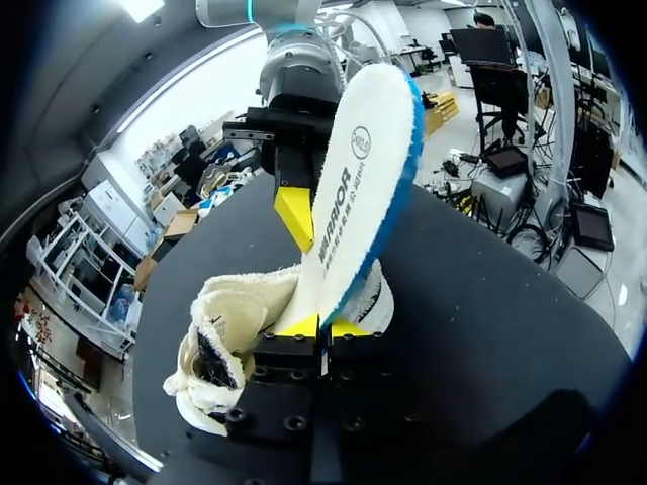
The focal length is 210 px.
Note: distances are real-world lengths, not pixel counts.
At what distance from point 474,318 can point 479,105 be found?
160.3 cm

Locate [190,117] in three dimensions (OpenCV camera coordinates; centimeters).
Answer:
(-278.6, -246.0, 324.7)

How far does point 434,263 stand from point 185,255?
1.808 ft

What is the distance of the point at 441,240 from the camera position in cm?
19.7

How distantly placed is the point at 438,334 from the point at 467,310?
3.3 centimetres

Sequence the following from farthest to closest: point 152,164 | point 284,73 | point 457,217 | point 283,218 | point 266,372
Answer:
point 152,164 → point 457,217 → point 284,73 → point 283,218 → point 266,372

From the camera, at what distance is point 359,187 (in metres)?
0.076

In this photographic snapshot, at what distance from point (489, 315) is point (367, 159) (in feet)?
0.529

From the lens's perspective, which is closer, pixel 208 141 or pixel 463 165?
pixel 463 165

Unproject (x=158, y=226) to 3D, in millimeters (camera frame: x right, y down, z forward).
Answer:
(-3141, -187, 3106)

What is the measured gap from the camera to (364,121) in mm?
68

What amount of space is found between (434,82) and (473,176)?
3798mm

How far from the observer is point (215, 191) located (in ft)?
4.066

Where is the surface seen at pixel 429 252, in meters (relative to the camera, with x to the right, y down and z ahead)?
(0.103, 0.015, 0.196)

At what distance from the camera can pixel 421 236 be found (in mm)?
212

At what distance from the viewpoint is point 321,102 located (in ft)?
0.511

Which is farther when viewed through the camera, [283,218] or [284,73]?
[284,73]

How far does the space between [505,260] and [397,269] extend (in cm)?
11.3

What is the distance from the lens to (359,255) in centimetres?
7.8

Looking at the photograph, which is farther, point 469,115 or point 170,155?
point 170,155

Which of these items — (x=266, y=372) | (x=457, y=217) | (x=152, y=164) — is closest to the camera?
(x=266, y=372)

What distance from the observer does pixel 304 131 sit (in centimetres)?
15.6

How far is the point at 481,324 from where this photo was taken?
5.00 inches
